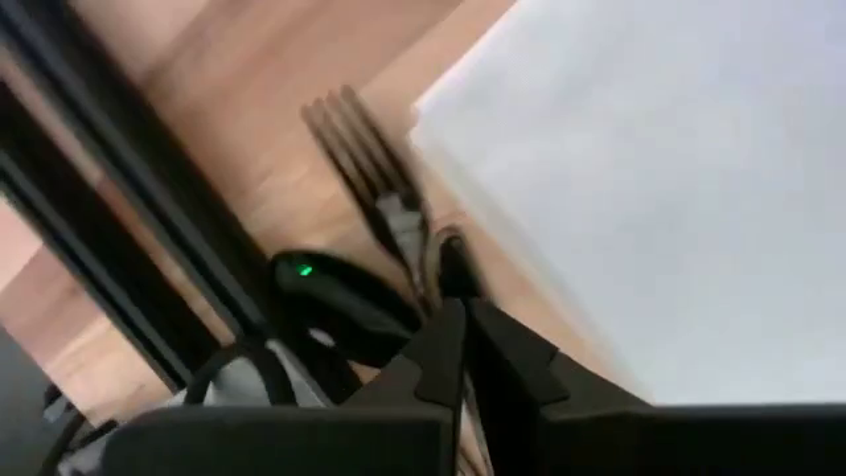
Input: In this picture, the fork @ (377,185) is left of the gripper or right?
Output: Confirmed: left.
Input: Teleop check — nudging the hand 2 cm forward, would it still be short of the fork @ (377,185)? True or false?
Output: true
